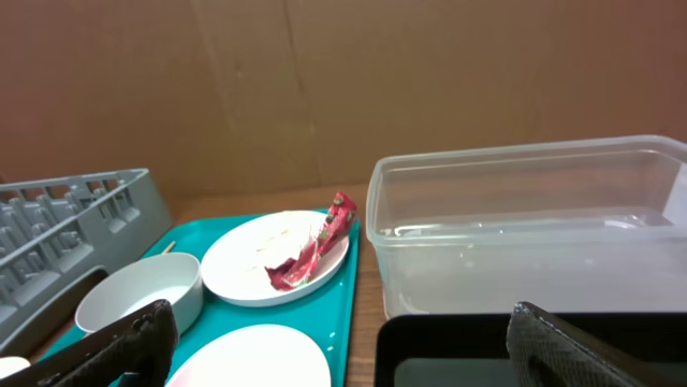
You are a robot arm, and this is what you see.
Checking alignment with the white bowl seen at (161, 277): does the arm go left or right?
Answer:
left
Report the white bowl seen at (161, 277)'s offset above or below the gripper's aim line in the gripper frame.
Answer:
down 19.5 cm
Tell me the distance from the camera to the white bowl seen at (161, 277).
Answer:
41.6 cm
